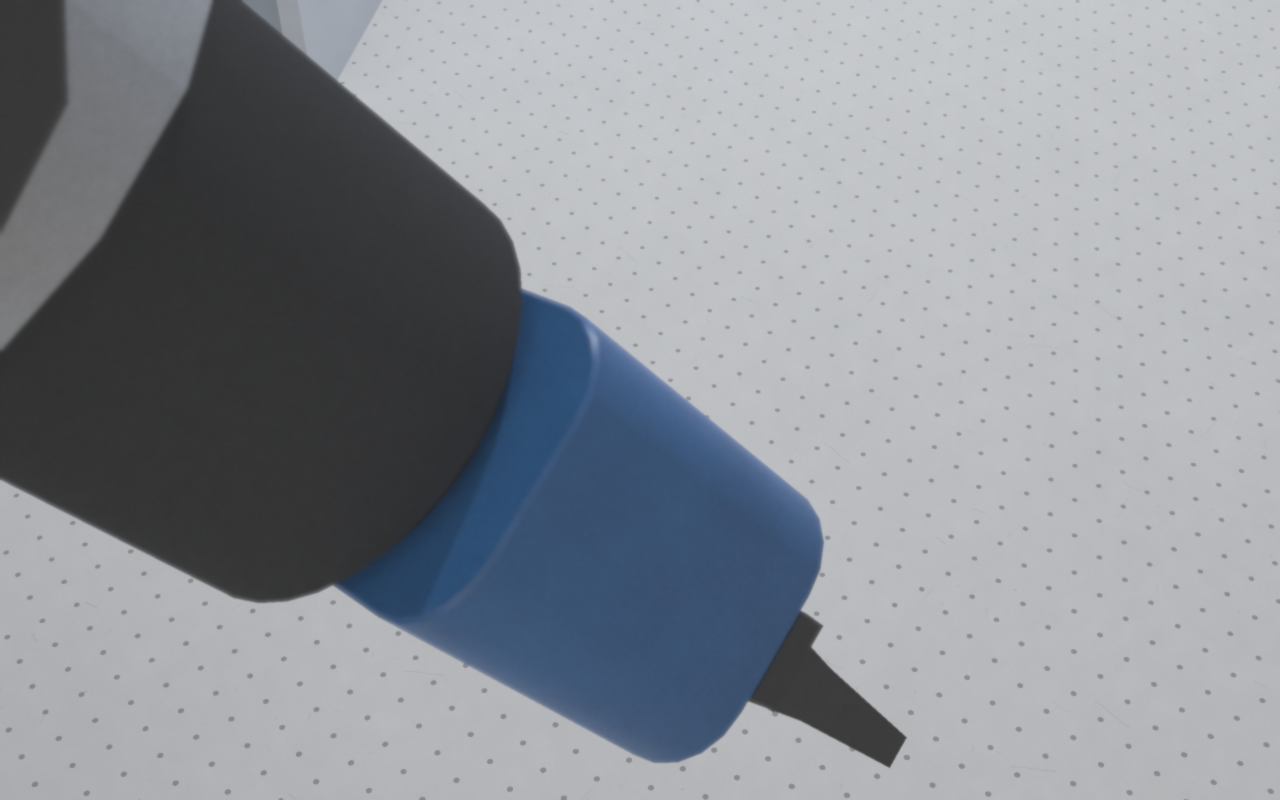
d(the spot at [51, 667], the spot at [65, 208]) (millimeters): 497
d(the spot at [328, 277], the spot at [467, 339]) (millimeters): 23
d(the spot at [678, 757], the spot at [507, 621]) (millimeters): 48
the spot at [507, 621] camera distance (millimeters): 213
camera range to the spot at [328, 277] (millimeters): 195
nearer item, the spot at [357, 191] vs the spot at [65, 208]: spot at [65, 208]
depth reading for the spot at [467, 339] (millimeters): 212
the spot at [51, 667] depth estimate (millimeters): 618
